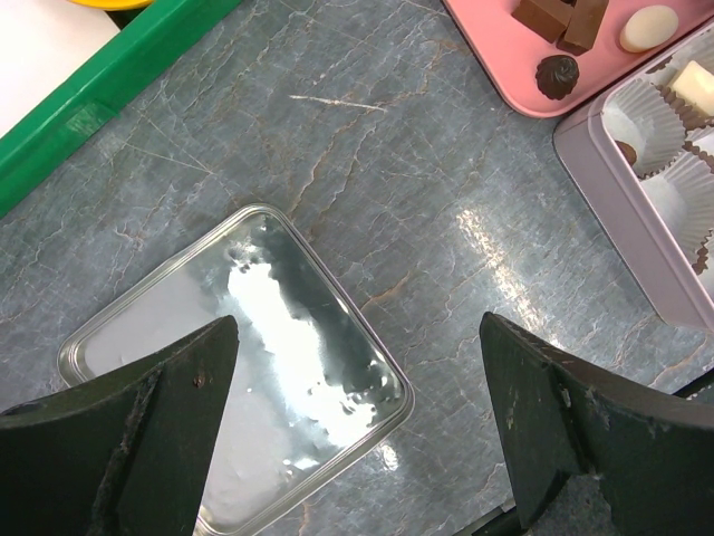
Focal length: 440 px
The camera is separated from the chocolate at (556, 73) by 29 centimetres.
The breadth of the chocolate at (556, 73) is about 3 centimetres.
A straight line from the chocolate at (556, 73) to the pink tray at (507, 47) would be 4 centimetres long.
